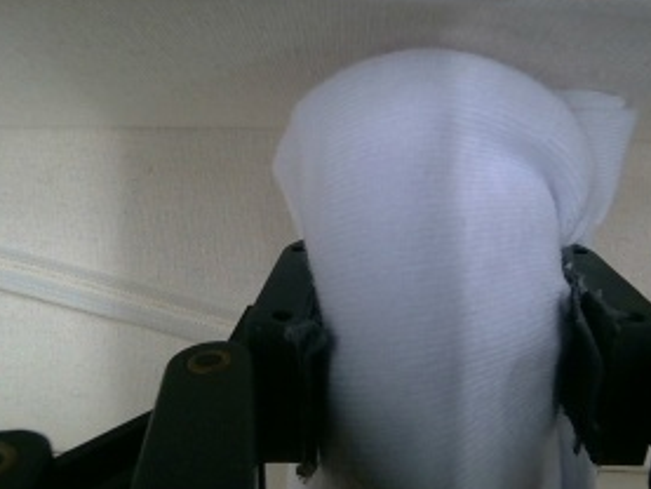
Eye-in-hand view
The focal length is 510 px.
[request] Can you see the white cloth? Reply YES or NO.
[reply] YES
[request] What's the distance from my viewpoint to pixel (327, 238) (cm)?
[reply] 8.4
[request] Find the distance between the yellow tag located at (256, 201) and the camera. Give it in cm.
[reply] Not found
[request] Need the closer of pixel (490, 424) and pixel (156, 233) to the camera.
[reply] pixel (490, 424)
